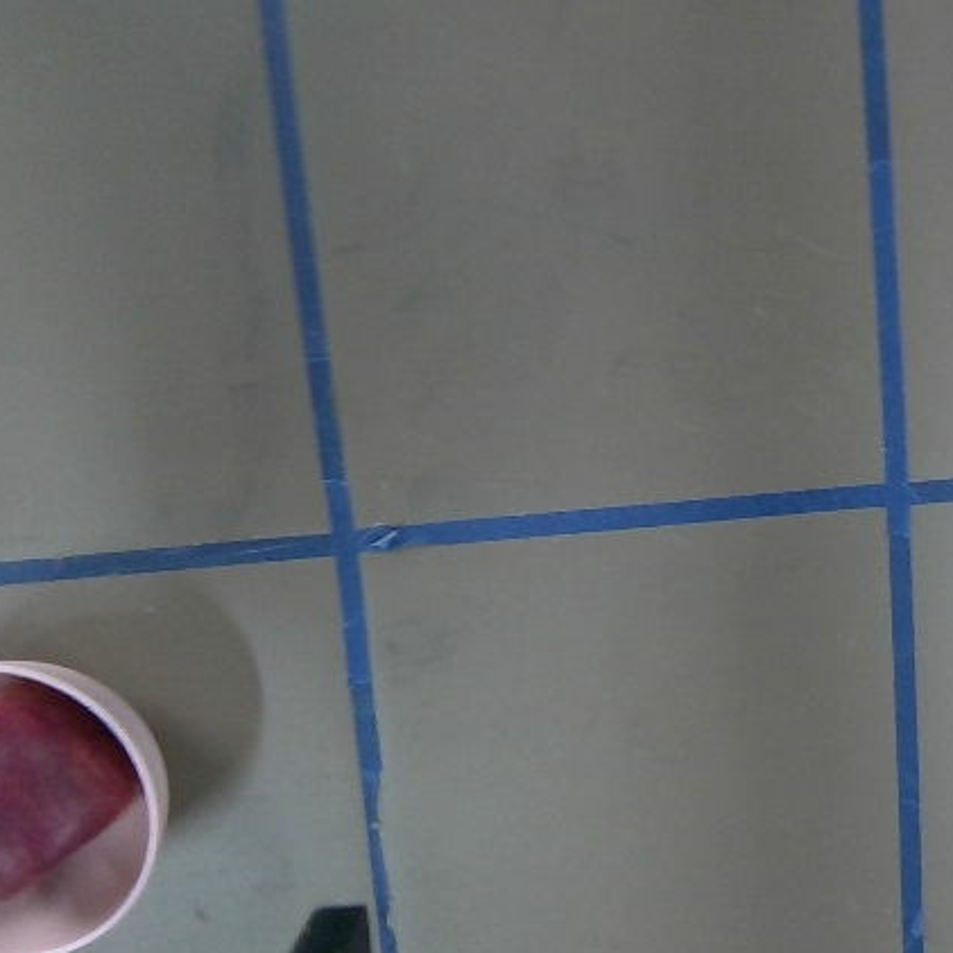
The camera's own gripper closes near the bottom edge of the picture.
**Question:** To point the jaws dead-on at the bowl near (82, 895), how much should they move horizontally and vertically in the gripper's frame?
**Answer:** Left 223 mm, down 108 mm

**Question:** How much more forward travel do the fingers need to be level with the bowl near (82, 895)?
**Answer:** Around 246 mm

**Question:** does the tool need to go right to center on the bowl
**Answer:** Nope

